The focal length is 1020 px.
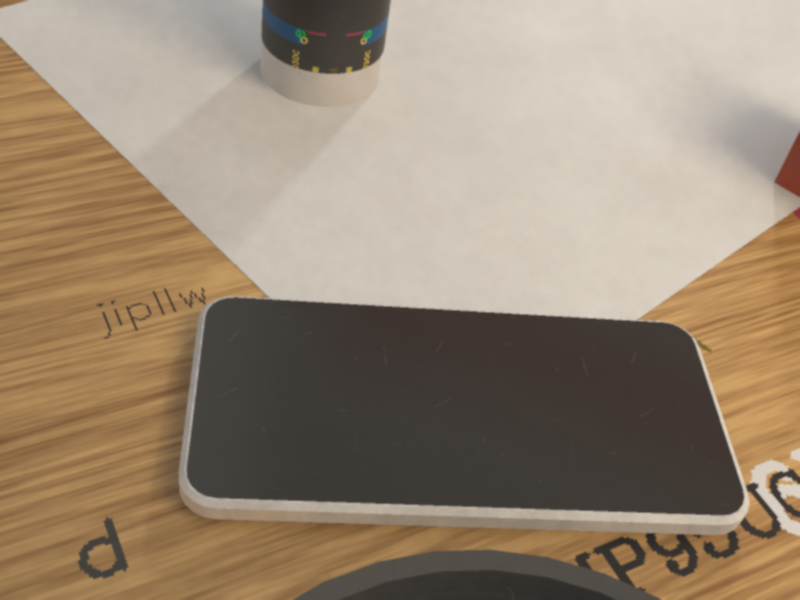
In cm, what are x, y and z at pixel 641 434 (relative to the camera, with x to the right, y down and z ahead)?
(6.8, 3.8, 28.8)

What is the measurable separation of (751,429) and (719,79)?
0.20m

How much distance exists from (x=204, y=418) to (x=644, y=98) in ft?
0.81

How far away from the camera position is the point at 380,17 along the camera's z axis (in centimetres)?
37.6

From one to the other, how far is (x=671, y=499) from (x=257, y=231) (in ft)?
0.51

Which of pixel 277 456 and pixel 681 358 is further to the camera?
pixel 681 358

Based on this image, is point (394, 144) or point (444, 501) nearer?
point (444, 501)

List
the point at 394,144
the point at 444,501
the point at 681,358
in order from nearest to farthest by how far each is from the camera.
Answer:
the point at 444,501, the point at 681,358, the point at 394,144

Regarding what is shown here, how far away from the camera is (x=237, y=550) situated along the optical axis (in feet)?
0.84

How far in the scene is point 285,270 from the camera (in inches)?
12.85

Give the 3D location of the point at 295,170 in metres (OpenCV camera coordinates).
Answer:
(-0.037, -0.046, 0.362)

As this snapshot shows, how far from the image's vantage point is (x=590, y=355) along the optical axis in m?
0.31

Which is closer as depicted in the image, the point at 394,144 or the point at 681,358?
the point at 681,358

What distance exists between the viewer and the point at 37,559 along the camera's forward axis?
24.6 cm

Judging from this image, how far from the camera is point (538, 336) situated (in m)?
0.31

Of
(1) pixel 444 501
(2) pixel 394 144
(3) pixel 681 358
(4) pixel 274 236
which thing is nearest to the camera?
(1) pixel 444 501

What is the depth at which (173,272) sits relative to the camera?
12.59 inches

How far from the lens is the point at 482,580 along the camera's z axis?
135 mm

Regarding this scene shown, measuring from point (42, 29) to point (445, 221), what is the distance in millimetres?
184

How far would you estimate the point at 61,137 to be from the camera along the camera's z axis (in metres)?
0.36

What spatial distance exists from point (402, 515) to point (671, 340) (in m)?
0.11

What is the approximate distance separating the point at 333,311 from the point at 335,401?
0.03 m

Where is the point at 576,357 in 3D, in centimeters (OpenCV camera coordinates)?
(5.3, 1.7, 30.5)
